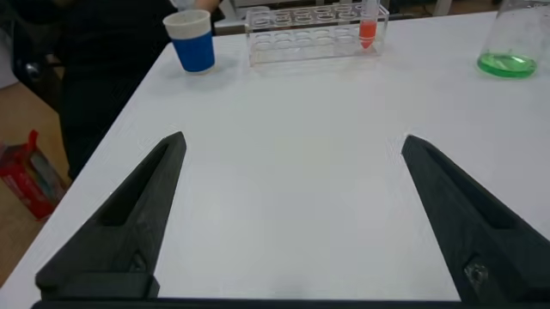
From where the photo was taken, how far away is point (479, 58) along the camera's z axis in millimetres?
430

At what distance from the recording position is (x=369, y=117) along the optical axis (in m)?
0.367

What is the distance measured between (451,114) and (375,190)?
175mm

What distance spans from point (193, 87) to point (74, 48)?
0.640 meters

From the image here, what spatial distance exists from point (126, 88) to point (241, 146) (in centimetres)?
63.1

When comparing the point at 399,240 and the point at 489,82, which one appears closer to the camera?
the point at 399,240

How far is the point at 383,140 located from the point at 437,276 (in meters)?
0.163

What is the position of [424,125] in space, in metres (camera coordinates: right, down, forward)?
(0.192, -0.035, 0.345)

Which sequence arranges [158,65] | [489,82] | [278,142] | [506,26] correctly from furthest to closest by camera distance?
[158,65], [489,82], [506,26], [278,142]

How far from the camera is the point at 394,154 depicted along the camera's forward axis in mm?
314

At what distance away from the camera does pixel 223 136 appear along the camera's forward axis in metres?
0.363

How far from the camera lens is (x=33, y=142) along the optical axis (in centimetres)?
109.1

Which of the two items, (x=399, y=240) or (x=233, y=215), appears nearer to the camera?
(x=399, y=240)

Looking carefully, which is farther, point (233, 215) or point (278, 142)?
point (278, 142)

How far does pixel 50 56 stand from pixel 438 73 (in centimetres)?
108.4

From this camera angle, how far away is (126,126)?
398 mm

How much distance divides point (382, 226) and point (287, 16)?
1.224ft

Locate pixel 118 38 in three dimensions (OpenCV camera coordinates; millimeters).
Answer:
(-449, -342, 815)

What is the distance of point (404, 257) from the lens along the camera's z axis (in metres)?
0.228

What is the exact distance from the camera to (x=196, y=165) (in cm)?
32.8

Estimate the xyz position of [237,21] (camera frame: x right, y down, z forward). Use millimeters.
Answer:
(-236, -958, 2009)

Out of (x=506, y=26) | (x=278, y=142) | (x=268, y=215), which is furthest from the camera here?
(x=506, y=26)

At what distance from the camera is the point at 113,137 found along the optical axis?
14.96 inches
